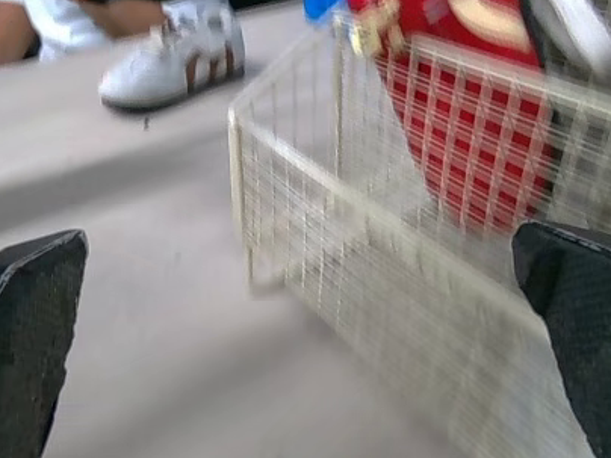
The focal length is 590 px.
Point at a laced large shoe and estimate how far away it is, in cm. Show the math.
Position in the image: (188, 58)
Endpoints: (99, 90), (241, 34)
Size in the image = sqrt((241 - 99)^2 + (90 - 34)^2) = 153 px
True size ≈ 14.3 cm
Distance = focal length * true size / size in the image = 590 * 14.3 / 153 = 55.1 cm
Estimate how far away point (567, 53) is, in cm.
24.3
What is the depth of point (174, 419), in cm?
26.7
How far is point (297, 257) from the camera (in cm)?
34.9
